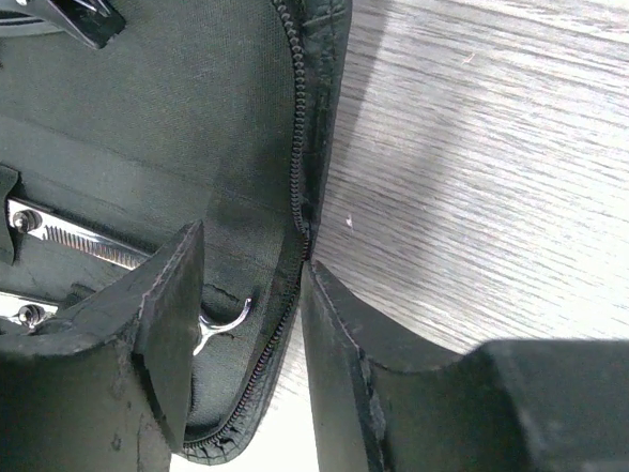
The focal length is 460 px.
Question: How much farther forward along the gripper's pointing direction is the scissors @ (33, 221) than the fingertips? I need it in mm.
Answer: 32 millimetres

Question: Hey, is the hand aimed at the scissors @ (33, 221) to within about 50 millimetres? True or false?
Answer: False

